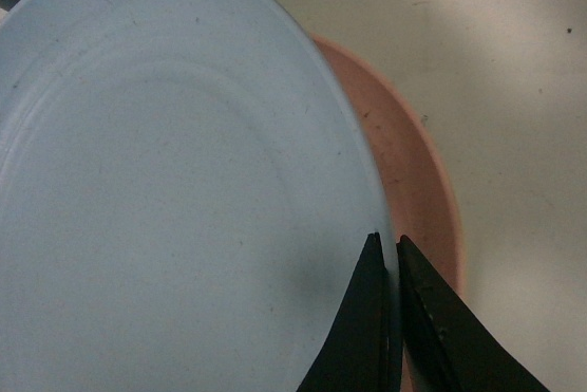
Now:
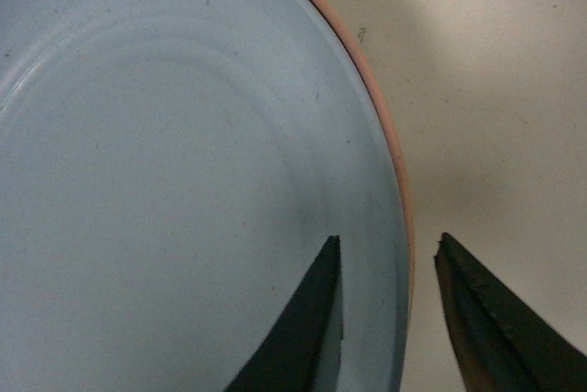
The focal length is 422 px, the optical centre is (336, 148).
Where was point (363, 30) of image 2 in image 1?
[426, 117]
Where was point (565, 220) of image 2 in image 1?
[579, 286]
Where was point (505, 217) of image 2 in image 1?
[531, 278]
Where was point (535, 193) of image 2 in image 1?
[556, 262]
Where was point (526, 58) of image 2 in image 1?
[554, 154]
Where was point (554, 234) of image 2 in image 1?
[570, 296]
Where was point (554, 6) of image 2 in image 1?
[579, 117]
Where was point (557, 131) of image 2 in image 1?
[577, 214]
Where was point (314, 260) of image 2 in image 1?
on the gripper
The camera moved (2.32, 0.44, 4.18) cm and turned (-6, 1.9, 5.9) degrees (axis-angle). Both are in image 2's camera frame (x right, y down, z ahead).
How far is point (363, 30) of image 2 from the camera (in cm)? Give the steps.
Same point in image 1: (426, 117)
Lens distortion: small
Without the rotation = (426, 117) rotated by (6, -1.9, -5.9) degrees = (407, 64)
Parallax in x = 407 − 363 = 44 px
Pixels from centre = 407 − 336 = 71 px
Depth = (focal length × move right − pixels from centre × move ahead) / parallax = (422 × 2.32 − 71 × 4.18) / 44 = (979.04 − 296.78) / 44 = 682.26 / 44 = 15.5 cm
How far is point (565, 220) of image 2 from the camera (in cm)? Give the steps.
Same point in image 1: (579, 286)
Lens distortion: small
Without the rotation = (579, 286) rotated by (6, -1.9, -5.9) degrees = (565, 213)
Parallax in y = 213 − 220 = -7 px, too small to triangulate
Estimated depth ≈ 13.2 cm
